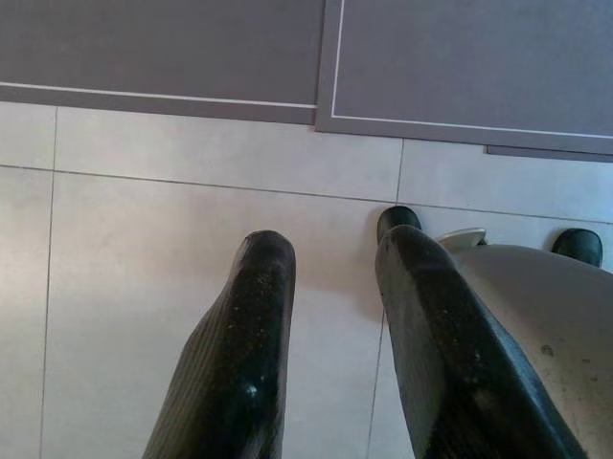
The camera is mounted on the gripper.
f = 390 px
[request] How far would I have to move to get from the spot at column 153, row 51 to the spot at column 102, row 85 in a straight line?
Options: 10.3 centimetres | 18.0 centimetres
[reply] 10.3 centimetres
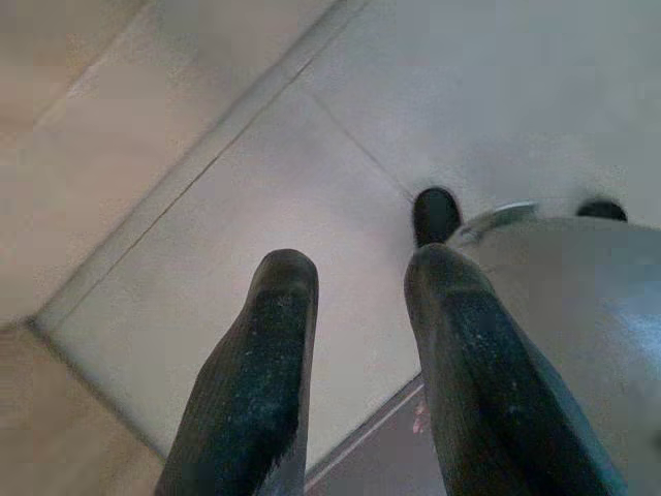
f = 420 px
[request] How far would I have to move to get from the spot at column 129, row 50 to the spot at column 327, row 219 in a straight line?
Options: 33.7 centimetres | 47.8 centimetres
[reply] 33.7 centimetres
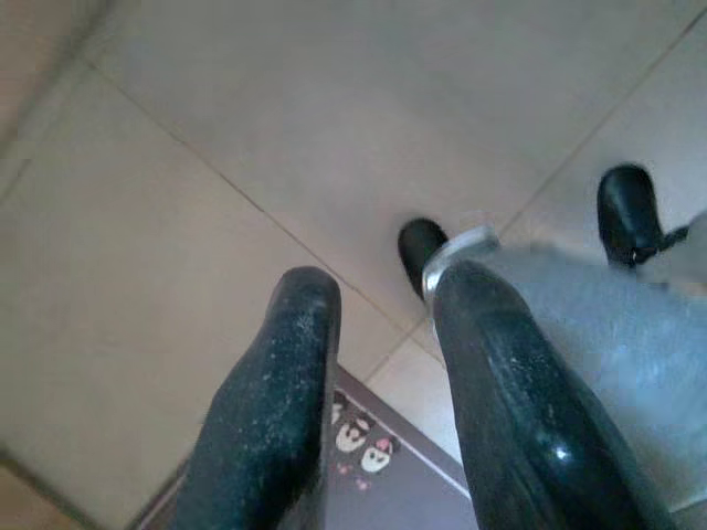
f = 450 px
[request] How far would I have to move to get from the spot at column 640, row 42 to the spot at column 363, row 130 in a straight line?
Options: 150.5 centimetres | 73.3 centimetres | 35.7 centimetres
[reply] 35.7 centimetres
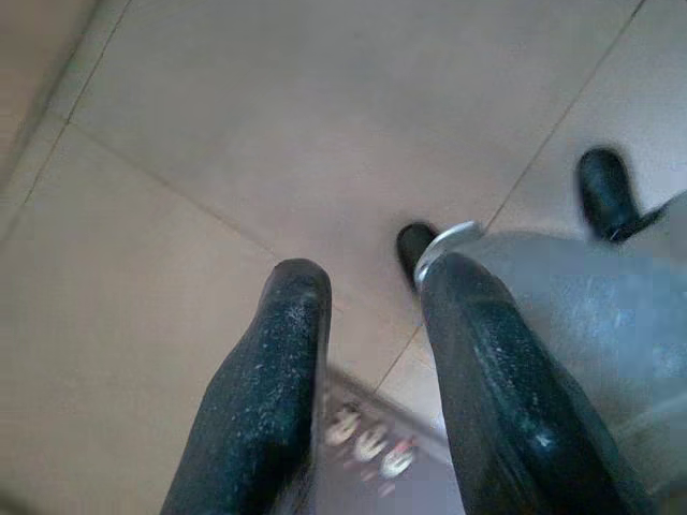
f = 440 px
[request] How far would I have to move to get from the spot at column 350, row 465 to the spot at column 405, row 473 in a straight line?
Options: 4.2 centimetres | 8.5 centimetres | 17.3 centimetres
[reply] 8.5 centimetres
